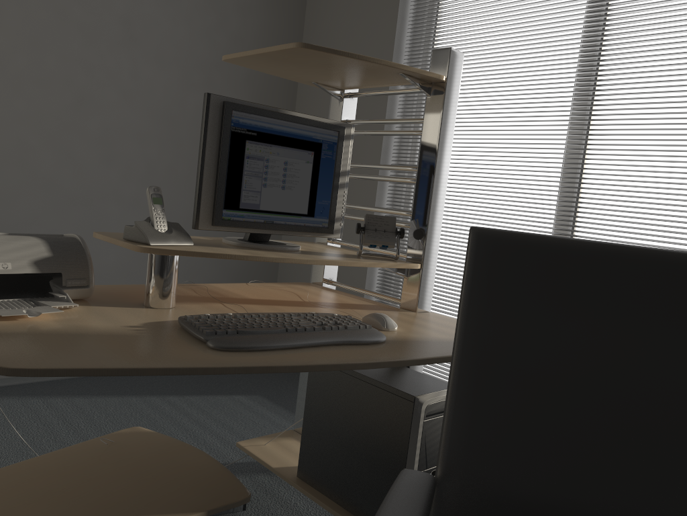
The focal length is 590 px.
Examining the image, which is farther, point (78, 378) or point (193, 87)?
point (193, 87)

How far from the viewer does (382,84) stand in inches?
78.3

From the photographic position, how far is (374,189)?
325 cm

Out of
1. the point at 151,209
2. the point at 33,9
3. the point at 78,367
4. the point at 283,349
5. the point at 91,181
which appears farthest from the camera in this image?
the point at 91,181

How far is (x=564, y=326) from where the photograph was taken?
0.82 metres

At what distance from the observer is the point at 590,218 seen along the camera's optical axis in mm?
2440

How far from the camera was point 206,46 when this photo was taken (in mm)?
3302

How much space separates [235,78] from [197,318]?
7.89 ft

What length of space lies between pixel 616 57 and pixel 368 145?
1.30m

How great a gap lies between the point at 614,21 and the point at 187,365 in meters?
2.34

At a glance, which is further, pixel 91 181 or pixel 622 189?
pixel 91 181

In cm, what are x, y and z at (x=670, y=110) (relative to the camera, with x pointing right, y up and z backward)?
(128, 58, -234)

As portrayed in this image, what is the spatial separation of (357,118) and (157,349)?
2.43 m

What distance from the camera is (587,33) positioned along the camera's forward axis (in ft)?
8.17

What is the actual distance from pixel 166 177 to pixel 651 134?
7.75 feet

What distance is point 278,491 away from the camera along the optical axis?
84.2 inches

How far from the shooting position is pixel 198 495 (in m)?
1.51

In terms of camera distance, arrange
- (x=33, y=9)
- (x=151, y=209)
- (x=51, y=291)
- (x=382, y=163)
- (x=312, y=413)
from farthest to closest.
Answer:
1. (x=382, y=163)
2. (x=33, y=9)
3. (x=312, y=413)
4. (x=151, y=209)
5. (x=51, y=291)

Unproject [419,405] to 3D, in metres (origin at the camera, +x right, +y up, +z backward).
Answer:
(0.21, -0.40, -1.61)

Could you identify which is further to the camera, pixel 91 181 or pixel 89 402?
pixel 91 181

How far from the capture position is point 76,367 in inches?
39.6

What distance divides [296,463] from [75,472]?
2.51ft

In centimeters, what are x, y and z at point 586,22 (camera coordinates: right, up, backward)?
(101, 97, -246)
